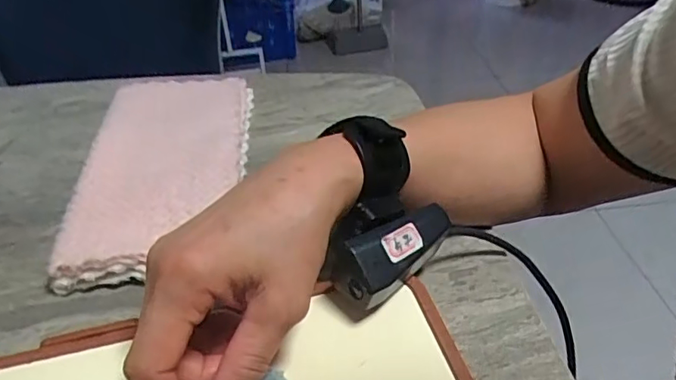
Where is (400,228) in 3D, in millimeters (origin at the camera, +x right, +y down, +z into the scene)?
(33, 20, 284)

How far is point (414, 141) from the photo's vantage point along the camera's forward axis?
11.82 inches

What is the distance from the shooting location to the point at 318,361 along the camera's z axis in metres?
0.265

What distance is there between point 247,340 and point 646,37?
253 millimetres

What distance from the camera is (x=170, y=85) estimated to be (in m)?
0.489

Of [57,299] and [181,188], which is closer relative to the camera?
[57,299]

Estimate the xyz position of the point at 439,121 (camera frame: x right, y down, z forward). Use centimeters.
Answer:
(6.1, -4.1, 32.5)

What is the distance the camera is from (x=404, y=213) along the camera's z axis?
0.971 feet

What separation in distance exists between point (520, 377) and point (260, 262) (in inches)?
5.79

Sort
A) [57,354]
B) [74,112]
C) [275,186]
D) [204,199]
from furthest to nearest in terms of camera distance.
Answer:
[74,112] > [204,199] > [57,354] > [275,186]

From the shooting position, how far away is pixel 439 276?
1.070ft

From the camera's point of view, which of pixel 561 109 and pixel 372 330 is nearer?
pixel 372 330

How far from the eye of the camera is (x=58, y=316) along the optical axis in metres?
0.315

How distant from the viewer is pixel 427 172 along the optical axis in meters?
0.307

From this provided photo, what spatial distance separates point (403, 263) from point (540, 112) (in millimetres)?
159

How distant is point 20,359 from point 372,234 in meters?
0.191

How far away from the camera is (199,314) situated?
21.8cm

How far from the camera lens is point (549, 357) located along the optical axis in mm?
280

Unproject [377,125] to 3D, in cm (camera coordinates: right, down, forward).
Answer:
(2.1, -3.5, 28.9)

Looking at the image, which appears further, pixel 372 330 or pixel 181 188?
pixel 181 188

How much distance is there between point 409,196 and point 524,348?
0.329ft

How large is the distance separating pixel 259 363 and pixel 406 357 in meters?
0.076

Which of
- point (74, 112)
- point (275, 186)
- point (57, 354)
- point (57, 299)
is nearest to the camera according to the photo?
point (275, 186)
